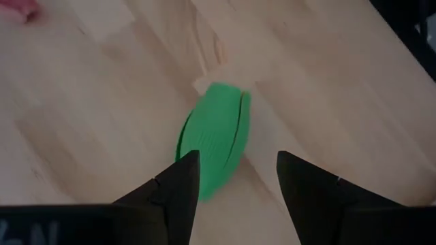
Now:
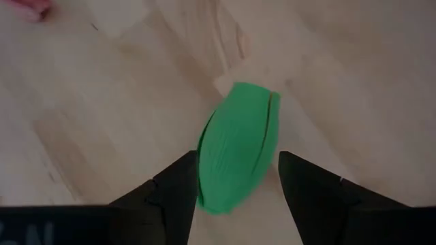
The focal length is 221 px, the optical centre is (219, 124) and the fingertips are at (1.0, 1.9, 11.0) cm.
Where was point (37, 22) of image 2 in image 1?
[24, 24]
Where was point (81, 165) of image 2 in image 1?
[66, 161]
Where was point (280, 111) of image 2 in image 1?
[251, 108]
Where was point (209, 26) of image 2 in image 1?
[189, 34]
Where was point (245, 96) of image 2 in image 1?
[222, 95]
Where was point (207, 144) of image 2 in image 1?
[186, 140]
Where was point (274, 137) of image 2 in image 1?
[245, 132]
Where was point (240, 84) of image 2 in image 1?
[216, 84]
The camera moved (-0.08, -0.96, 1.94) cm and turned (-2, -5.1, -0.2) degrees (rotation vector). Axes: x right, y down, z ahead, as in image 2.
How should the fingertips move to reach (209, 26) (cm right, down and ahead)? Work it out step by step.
Match in image 1: (189, 34)
Lens distortion: small
Corrected for the turn = (189, 34) rotated by (2, 5.1, 0.2) degrees = (209, 26)
Disparity in x = 209 - 209 = 0 px, too small to triangulate
Depth ≈ 18.6 cm
Right of the camera = (x - centre x) · depth / focal length = (209 - 219) · 18.6 / 221 = -0.8 cm
Down from the camera = (y - centre y) · depth / focal length = (26 - 124) · 18.6 / 221 = -8.2 cm
Offset = (right, down, depth) - fingertips = (-0.8, -8.2, 18.6) - (1.0, 1.9, 11.0) = (-1.8, -10.1, 7.6) cm
Would the fingertips close on that exact spot? no
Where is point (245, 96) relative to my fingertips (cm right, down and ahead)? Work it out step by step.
Match in image 1: (222, 95)
Lens distortion: small
Corrected for the turn = (222, 95) rotated by (2, 5.1, 0.2) degrees = (242, 87)
Disparity in y = 87 - 96 = -9 px, too small to triangulate
Depth ≈ 14.3 cm
Right of the camera = (x - centre x) · depth / focal length = (245 - 219) · 14.3 / 221 = 1.7 cm
Down from the camera = (y - centre y) · depth / focal length = (96 - 124) · 14.3 / 221 = -1.8 cm
Offset = (right, down, depth) - fingertips = (1.7, -1.8, 14.3) - (1.0, 1.9, 11.0) = (0.7, -3.7, 3.3) cm
Would the fingertips close on that exact spot? no
